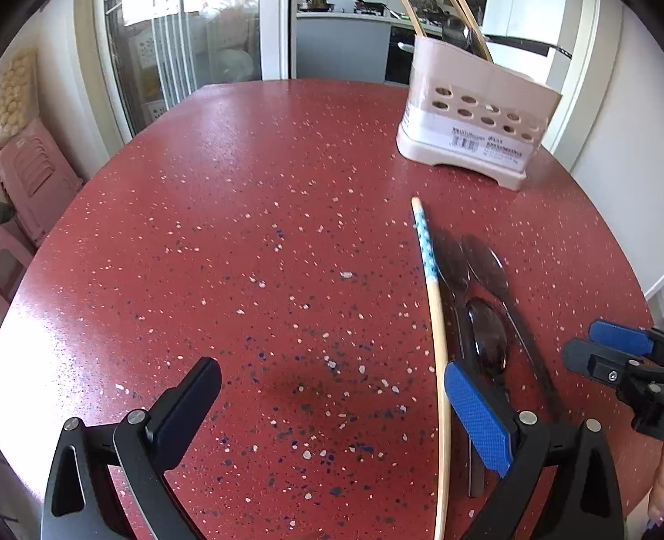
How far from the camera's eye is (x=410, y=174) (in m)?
0.240

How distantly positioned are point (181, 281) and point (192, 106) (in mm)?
419

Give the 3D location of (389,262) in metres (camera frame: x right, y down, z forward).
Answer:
(0.037, -0.005, 0.172)

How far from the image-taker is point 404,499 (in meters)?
0.087

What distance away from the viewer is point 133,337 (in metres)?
0.130

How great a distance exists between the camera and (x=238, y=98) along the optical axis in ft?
1.283

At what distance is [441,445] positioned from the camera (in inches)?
4.04

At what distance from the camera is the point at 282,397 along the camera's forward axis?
11.8 centimetres

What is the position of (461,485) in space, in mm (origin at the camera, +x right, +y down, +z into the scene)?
(64, 105, 89)

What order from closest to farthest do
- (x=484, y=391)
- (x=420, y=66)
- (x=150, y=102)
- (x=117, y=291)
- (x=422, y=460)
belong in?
(x=484, y=391) < (x=422, y=460) < (x=117, y=291) < (x=420, y=66) < (x=150, y=102)

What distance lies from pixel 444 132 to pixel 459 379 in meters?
0.230

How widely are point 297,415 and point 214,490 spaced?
5.9 centimetres

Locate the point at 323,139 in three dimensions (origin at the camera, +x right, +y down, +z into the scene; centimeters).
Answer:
(-1.0, -14.5, 27.6)

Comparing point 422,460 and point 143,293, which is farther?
point 143,293

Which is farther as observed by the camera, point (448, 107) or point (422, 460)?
point (448, 107)

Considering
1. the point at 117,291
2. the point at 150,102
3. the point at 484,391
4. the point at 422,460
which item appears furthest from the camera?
the point at 150,102

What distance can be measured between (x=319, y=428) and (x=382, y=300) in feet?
0.262

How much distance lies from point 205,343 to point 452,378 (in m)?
0.126

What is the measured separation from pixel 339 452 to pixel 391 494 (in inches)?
1.32

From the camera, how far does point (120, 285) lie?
15.2 centimetres

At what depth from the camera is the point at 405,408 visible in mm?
116

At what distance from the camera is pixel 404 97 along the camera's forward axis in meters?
0.420

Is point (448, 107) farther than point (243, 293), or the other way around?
point (448, 107)
